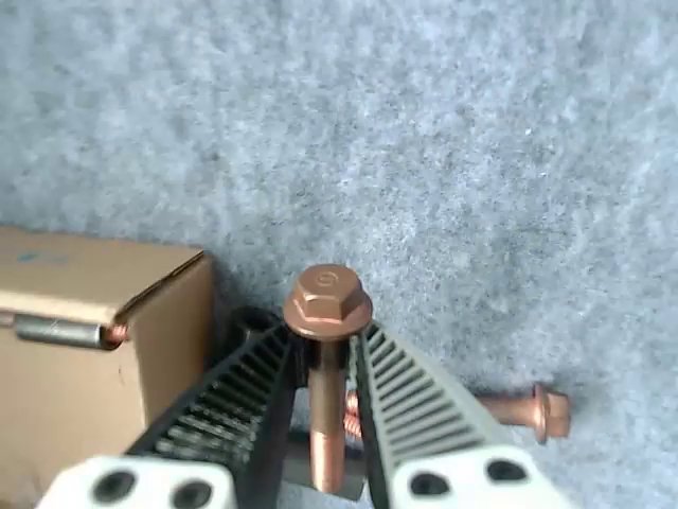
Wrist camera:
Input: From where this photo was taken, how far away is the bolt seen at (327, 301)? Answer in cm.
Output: Approximately 11.1cm
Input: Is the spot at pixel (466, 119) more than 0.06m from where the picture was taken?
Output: Yes
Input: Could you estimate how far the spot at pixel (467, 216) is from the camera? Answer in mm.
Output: Approximately 148mm
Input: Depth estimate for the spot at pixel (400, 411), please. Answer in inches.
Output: Approximately 3.7in
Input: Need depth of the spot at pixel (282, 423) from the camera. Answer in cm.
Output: Approximately 10.6cm
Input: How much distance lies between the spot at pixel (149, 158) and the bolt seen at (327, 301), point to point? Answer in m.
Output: Approximately 0.087m
